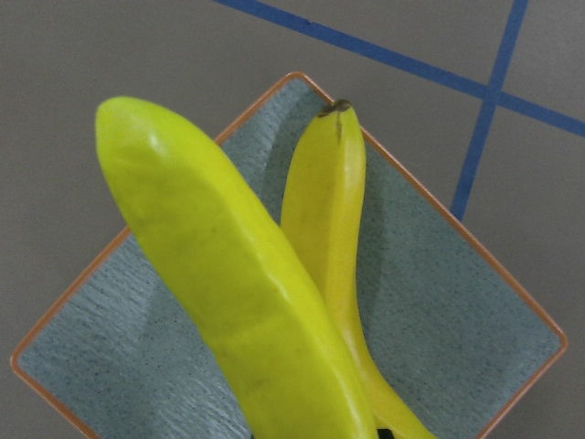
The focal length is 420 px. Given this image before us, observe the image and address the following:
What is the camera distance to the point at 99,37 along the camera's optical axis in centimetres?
27.2

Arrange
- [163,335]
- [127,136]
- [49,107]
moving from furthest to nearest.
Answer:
1. [49,107]
2. [163,335]
3. [127,136]

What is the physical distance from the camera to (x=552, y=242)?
29.6 cm

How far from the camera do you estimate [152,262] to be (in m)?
0.152

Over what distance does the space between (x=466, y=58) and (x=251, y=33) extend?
0.147 meters

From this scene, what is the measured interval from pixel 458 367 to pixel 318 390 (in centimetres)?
13.6

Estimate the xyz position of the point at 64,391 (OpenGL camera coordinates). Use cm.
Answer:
(-11.7, -8.8, -21.7)

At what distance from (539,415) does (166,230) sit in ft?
0.974

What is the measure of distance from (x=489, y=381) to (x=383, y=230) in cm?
10.2

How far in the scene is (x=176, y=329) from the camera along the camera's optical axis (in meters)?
0.227

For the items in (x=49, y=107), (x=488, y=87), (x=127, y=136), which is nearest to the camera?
(x=127, y=136)

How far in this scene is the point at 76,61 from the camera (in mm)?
271

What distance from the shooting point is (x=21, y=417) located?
263mm

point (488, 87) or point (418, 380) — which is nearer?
point (418, 380)

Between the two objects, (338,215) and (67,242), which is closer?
(338,215)

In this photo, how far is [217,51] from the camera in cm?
27.8

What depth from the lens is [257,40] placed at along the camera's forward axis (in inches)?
11.03

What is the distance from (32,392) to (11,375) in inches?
0.67

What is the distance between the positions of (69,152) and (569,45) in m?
0.348

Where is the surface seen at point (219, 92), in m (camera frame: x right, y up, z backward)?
(-0.048, 0.084, -0.278)

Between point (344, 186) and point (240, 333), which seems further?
point (344, 186)

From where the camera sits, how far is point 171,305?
22.6 cm

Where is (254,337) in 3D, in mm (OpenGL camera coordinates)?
(-12, -38, -139)
